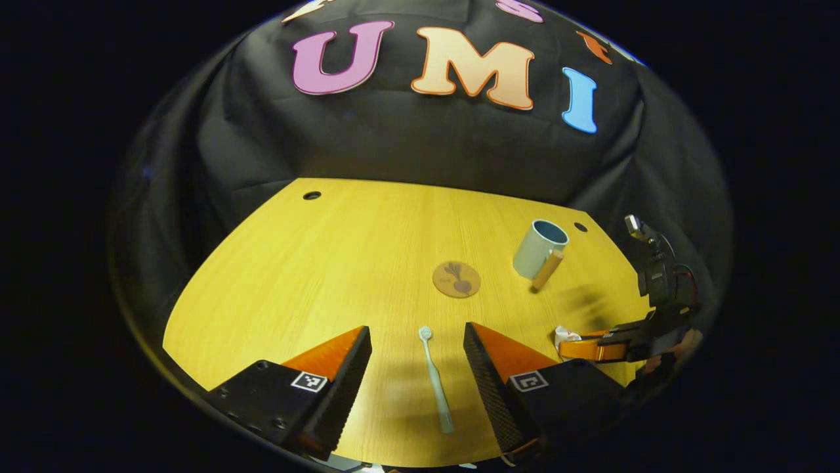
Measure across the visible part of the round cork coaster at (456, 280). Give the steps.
Actual size ≈ 8.2 cm
Opposite edges: (432, 279), (480, 279)
Apparent size = 480 - 432 = 48 px
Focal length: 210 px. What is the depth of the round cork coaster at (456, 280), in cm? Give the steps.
Depth = focal length * actual size / apparent size = 210 * 8.2 / 48 = 35.9 cm
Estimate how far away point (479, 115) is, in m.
0.46
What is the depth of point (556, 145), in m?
0.49
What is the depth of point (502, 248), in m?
0.42
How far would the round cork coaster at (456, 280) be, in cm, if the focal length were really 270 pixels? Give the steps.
Depth = focal length * actual size / apparent size = 270 * 8.2 / 48 = 46.1 cm
